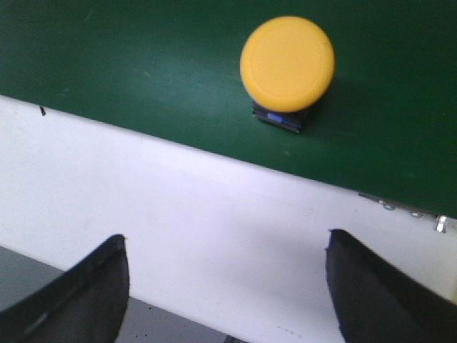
> Tell me the up/down offset of the yellow cap relative to the end effector's line of sight in the wrist image. Use centimeters.
6.1cm up.
> what's the forward distance to the yellow cap from the fingertips along the gripper's pointing direction
Use centimeters.
About 5.2cm along the axis.
> Is the yellow cap right of the gripper or left of it?
I'm going with right.
